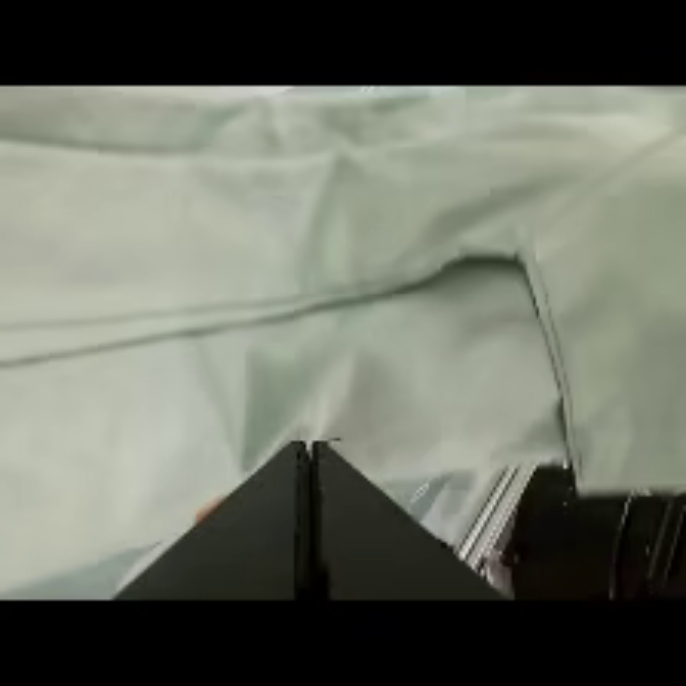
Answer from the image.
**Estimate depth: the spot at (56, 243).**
About 23.2 cm

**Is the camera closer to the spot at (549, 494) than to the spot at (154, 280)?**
No

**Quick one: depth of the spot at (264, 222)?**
About 30.7 cm

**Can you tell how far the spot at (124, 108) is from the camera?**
About 24.3 cm

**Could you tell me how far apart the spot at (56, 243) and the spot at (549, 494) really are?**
About 40.1 cm

